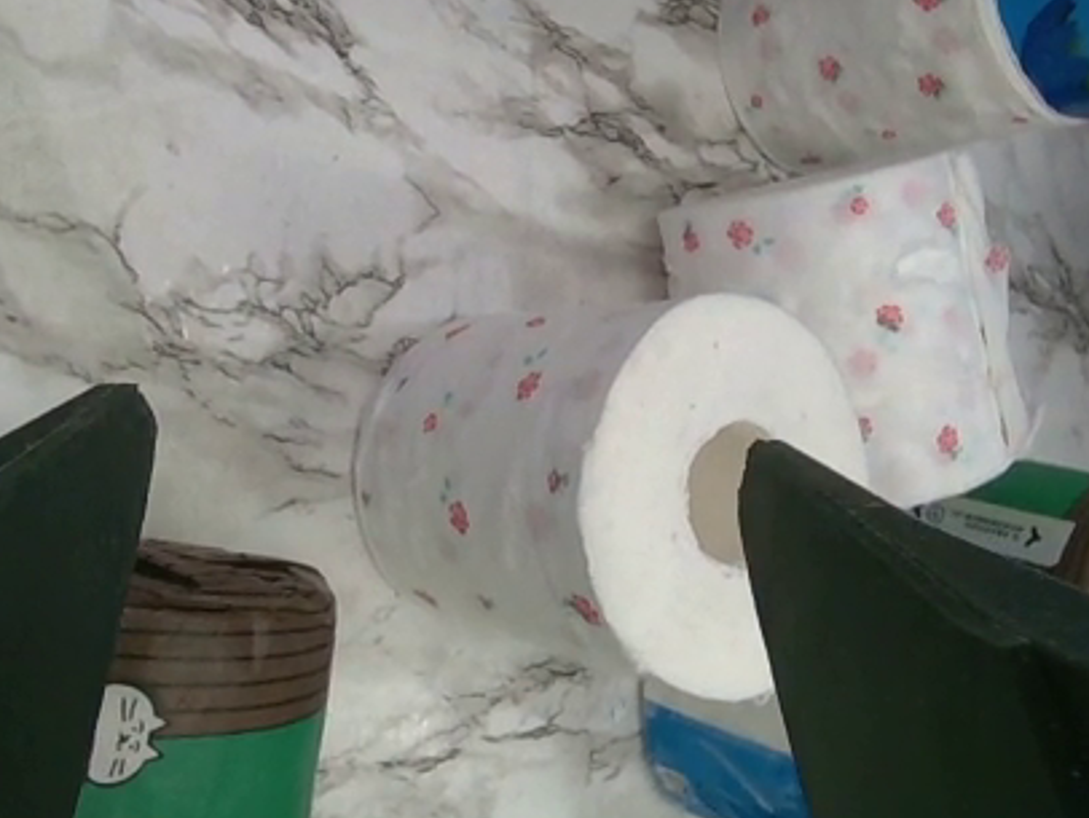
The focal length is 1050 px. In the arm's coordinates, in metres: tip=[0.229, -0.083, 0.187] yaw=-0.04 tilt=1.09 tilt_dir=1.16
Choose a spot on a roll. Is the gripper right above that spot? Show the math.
Roll: at (551, 457)
Spot straight below the gripper: (91, 449)
Offset right in the image ≈ 0.085 m
Offset up in the image ≈ -0.001 m
Image right, in the arm's axes = (cos(yaw), sin(yaw)) = (cos(-0.04), sin(-0.04)) = (0.999, -0.040)
Image up, in the arm's axes = (-sin(yaw), cos(yaw)) = (0.040, 0.999)
Move = offset right × image right + offset up × image up = 0.085 × (0.999, -0.040) + (-0.001) × (0.040, 0.999) = (0.085, -0.004) m
Target = tip + move = (0.229, -0.083) + (0.085, -0.004) = (0.314, -0.087) m
Length of the move = √(0.085² + (-0.004)²) = 0.085 m
Lined up (within 0.02 m)? 0.085 ≥ 0.02, so no
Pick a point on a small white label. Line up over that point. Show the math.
Small white label: at (1034, 537)
Spot straight below the gripper: (91, 449)
Offset right in the image ≈ 0.334 m
Offset up in the image ≈ -0.036 m
Image right, in the arm's axes = (cos(yaw), sin(yaw)) = (cos(-0.04), sin(-0.04)) = (0.999, -0.040)
Image up, in the arm's axes = (-sin(yaw), cos(yaw)) = (0.040, 0.999)
Move = offset right × image right + offset up × image up = 0.334 × (0.999, -0.040) + (-0.036) × (0.040, 0.999) = (0.332, -0.049) m
Target = tip + move = (0.229, -0.083) + (0.332, -0.049) = (0.561, -0.132) m
Length of the move = √(0.332² + (-0.049)²) = 0.336 m
Already lined up (within 0.02 m)? 0.336 ≥ 0.02, so no
